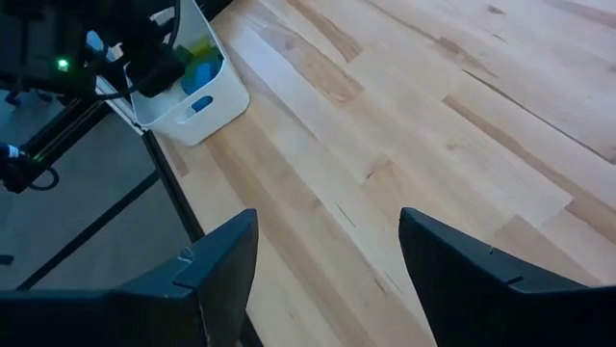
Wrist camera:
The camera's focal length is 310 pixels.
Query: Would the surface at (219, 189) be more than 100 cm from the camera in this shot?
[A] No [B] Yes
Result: A
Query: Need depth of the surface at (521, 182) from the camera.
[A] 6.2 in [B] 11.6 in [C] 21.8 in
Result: B
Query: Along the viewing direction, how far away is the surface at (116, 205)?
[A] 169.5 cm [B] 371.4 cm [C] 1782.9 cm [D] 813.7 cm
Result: A
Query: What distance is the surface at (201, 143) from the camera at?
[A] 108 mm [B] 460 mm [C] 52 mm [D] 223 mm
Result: B
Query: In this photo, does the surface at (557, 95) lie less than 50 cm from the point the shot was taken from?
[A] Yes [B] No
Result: A
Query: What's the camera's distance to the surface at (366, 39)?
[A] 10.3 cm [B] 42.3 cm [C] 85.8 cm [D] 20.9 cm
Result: B
